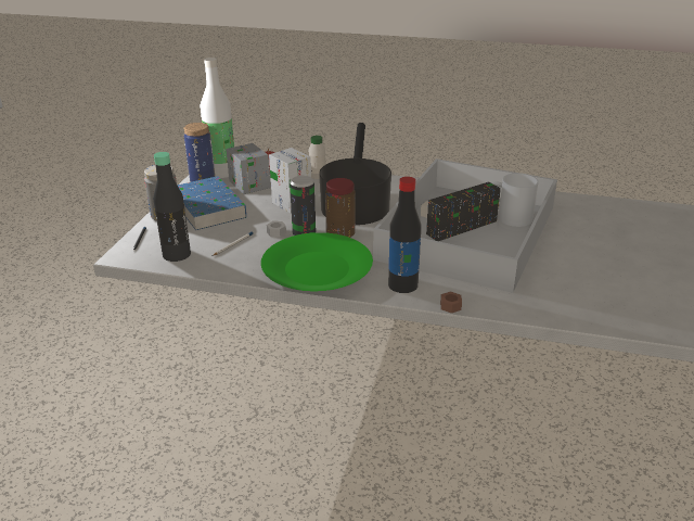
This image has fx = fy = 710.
Who's closer to the camera, pixel (318, 319) or the box at pixel (284, 172)?
Answer: The box at pixel (284, 172).
The can at pixel (303, 205) vs the nut at pixel (451, 302): is the first one nearer the camera?
Answer: Nope.
distance camera the mug at pixel (517, 199)
Answer: 1.58 metres.
How much extra depth does pixel (281, 310) have over pixel (284, 250)?
Answer: 0.97 metres.
